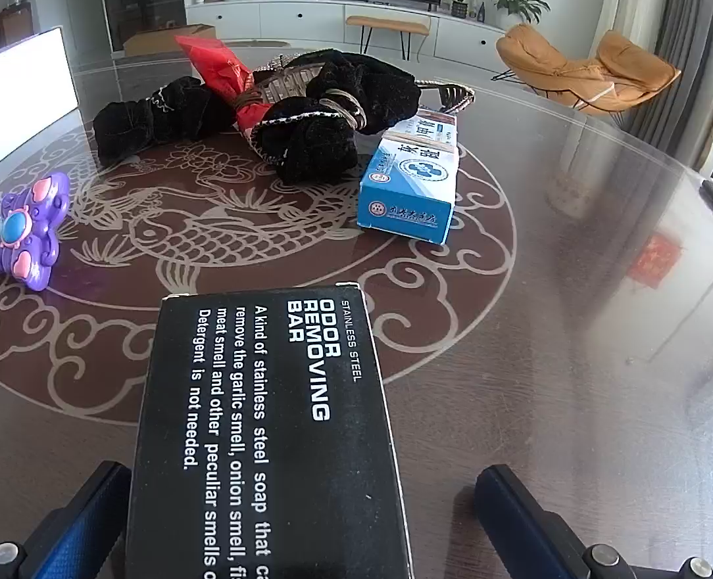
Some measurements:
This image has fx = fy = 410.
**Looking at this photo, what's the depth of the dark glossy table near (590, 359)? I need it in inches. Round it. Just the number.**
6

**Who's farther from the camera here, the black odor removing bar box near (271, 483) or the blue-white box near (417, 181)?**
blue-white box

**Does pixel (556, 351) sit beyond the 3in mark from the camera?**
Yes.

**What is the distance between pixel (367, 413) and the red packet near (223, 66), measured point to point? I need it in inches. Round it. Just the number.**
9

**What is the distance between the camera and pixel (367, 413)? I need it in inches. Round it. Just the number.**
4

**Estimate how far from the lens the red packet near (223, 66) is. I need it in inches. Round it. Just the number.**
9

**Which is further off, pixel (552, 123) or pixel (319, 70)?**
pixel (552, 123)

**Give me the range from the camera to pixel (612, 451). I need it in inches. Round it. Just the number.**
5

